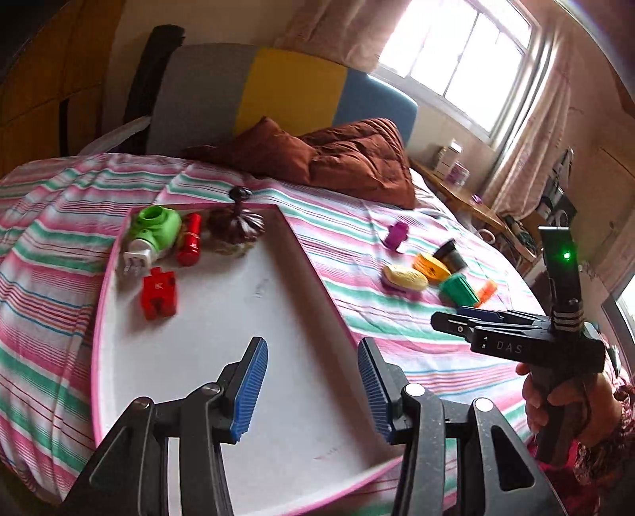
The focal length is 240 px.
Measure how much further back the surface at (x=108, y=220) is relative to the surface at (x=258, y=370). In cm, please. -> About 13.1 centimetres further away.
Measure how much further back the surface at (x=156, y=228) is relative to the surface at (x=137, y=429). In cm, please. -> About 14.4 centimetres further away.
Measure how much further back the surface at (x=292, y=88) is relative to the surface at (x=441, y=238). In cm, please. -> About 21.8 centimetres further away.
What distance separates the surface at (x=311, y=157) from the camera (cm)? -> 44.1 centimetres from the camera.
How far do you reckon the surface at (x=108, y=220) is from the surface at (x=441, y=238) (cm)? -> roughly 62.9 centimetres
